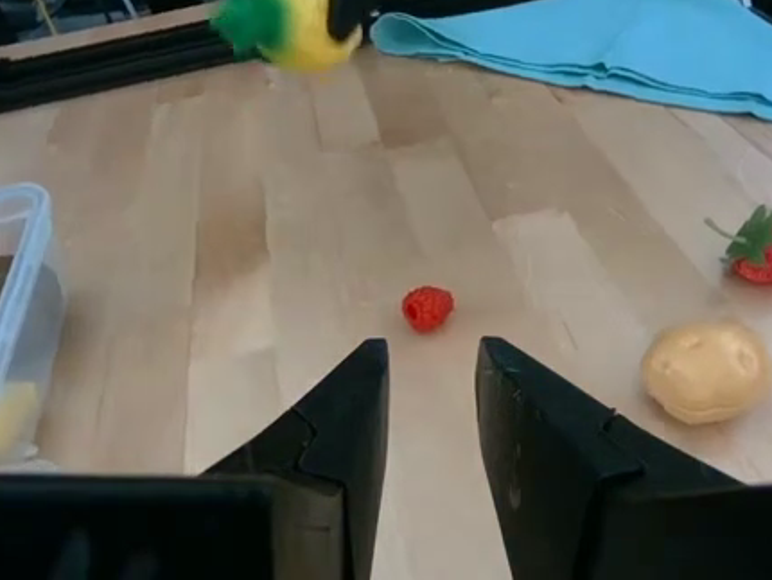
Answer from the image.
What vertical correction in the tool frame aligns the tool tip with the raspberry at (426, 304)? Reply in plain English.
The gripper's vertical error to the raspberry at (426, 304), expressed in its own frame, is 6.7 cm down.
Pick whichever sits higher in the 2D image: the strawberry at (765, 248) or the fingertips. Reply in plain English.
The strawberry at (765, 248) is higher in the 2D image.
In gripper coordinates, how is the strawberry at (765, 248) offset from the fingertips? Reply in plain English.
In the gripper's frame, the offset from the fingertips to the strawberry at (765, 248) is 17.9 cm right, 3.6 cm down and 17.5 cm forward.
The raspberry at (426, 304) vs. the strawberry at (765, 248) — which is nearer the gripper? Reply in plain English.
The jaws are nearer to one of the raspberry at (426, 304) and the strawberry at (765, 248), namely the raspberry.
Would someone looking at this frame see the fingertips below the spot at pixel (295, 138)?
Yes.
